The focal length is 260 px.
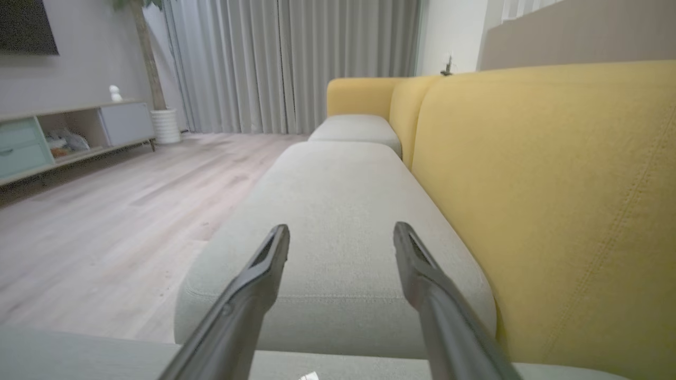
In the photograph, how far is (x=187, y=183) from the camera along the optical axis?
177.2 cm

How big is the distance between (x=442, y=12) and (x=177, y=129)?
2.788 m

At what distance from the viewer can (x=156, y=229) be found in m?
1.227

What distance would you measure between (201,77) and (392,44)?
233.3cm

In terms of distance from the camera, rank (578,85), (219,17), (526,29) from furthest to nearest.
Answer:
(219,17), (526,29), (578,85)

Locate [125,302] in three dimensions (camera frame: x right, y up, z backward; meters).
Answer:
(-0.692, -0.296, -0.822)

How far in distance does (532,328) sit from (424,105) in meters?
1.010

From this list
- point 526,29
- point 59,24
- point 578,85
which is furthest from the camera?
point 59,24

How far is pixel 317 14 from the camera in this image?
281.9cm

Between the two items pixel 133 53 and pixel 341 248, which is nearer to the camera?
pixel 341 248

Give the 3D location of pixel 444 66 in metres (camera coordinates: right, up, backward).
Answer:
(0.767, 1.043, -1.846)

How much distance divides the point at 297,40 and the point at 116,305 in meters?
3.118

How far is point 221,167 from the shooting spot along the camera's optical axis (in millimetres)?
2111

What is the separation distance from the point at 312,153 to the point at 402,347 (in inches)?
32.37

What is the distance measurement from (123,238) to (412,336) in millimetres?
1321

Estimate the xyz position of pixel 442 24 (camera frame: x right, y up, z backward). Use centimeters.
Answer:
(78.6, 140.8, -191.1)

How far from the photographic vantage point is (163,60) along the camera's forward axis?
2.953 metres

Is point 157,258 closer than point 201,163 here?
Yes

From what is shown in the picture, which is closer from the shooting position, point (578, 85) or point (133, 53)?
point (578, 85)

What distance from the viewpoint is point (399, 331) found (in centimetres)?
40.3

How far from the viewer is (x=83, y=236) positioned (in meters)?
1.165

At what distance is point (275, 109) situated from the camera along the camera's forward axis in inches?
129.55

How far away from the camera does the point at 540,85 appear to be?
0.436 metres
